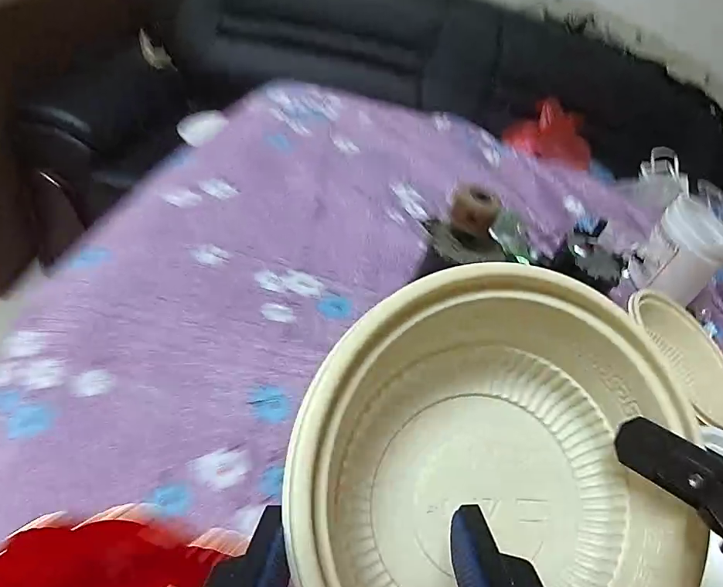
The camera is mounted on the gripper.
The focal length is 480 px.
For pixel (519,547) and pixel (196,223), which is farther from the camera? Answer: pixel (196,223)
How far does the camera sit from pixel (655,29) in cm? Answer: around 121.5 cm
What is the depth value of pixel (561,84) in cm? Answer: around 123.3 cm
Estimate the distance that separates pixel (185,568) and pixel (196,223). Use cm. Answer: around 27.2 cm
